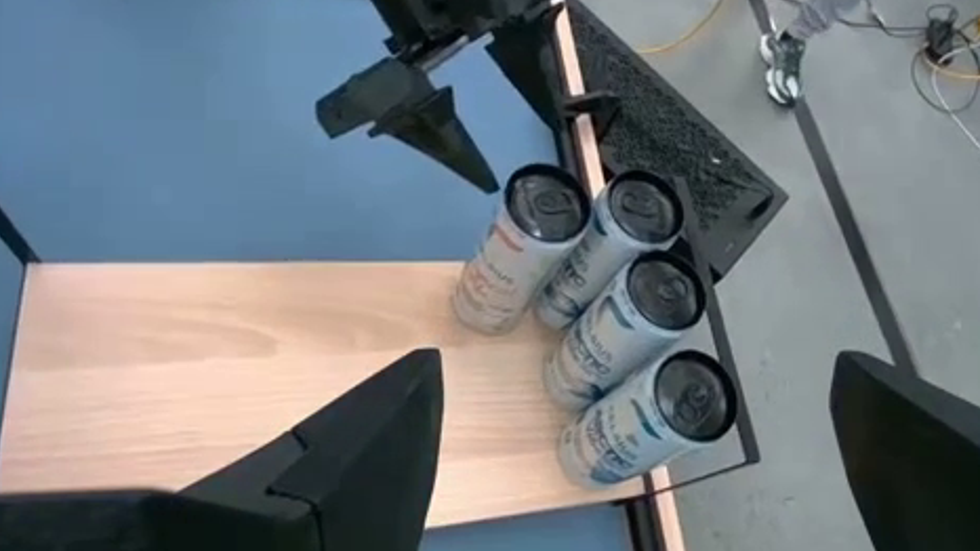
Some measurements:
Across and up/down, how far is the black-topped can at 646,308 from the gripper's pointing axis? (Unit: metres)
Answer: 0.027m right / 0.110m down
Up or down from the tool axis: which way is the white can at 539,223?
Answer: down
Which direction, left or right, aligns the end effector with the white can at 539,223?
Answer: left
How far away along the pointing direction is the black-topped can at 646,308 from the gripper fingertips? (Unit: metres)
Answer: 0.275m
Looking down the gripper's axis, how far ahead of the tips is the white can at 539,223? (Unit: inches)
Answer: 11.6in
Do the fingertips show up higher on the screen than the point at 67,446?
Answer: yes
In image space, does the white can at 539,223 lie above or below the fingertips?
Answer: above
